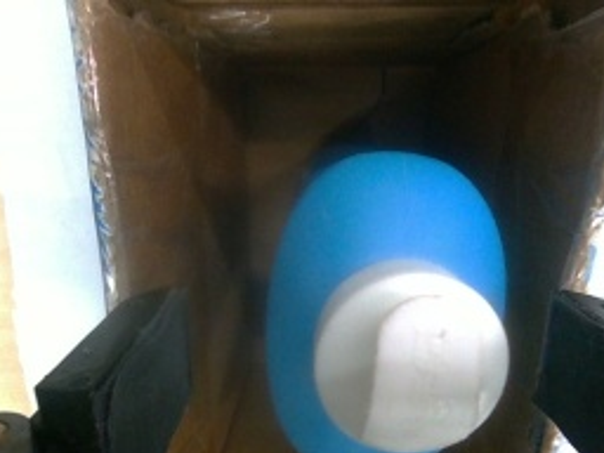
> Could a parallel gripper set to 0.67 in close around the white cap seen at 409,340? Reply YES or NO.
NO
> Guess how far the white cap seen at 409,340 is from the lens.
77 mm
